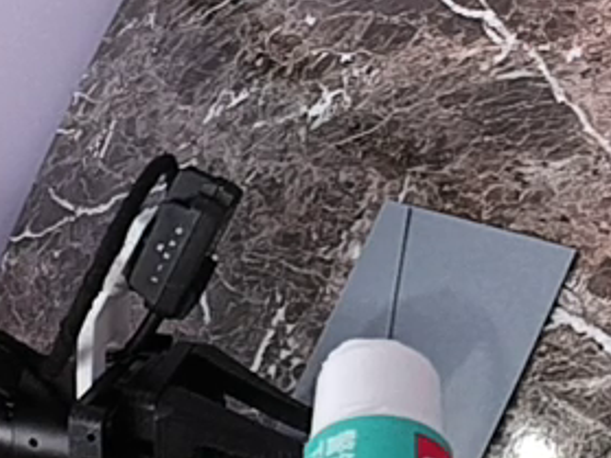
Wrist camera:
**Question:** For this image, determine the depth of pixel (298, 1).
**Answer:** Pixel (298, 1) sits about 51.5 centimetres away.

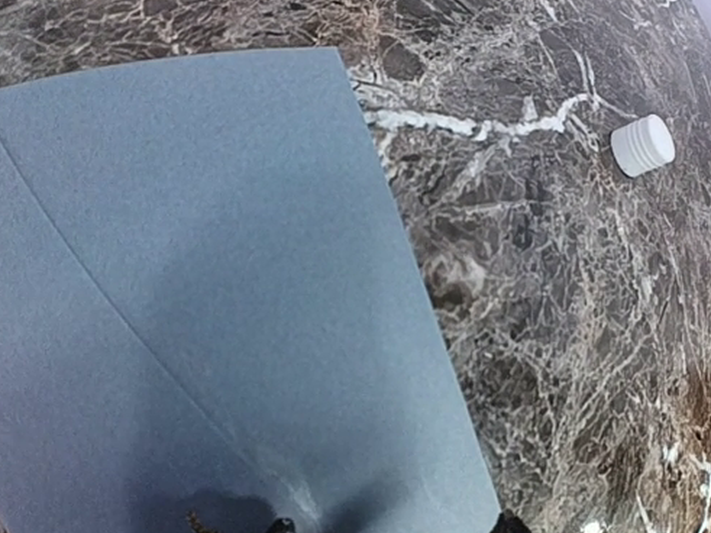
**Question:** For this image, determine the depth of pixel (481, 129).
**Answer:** Pixel (481, 129) sits about 15.4 centimetres away.

